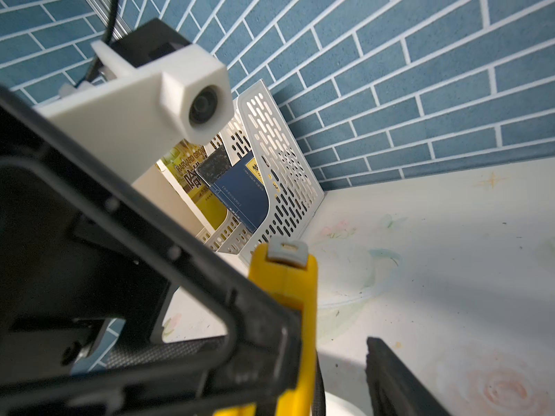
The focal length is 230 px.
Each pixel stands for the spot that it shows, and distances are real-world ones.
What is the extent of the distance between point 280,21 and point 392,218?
37.5 cm

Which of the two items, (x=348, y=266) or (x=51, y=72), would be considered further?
(x=51, y=72)

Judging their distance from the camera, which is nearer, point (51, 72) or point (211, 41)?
point (211, 41)

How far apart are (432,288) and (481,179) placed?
195 millimetres

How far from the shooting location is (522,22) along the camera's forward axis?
0.268m

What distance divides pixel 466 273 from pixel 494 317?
53 mm

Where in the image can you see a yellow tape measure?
(288, 288)

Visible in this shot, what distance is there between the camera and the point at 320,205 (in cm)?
54.9

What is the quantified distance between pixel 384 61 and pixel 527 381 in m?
0.396

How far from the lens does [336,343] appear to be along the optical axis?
286 millimetres

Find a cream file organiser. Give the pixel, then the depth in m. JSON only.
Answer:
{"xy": [284, 173], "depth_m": 0.476}

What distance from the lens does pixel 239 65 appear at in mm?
524

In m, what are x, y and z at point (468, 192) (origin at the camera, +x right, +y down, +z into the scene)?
(0.288, -0.021, 0.341)

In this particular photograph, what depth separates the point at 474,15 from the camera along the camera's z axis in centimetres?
28.6

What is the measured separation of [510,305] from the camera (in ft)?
0.708

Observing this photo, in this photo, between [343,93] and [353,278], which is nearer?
[353,278]

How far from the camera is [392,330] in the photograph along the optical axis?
0.854ft

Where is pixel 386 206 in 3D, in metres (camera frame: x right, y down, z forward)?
(0.199, -0.002, 0.416)

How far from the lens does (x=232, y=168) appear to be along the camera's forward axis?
1.542 ft
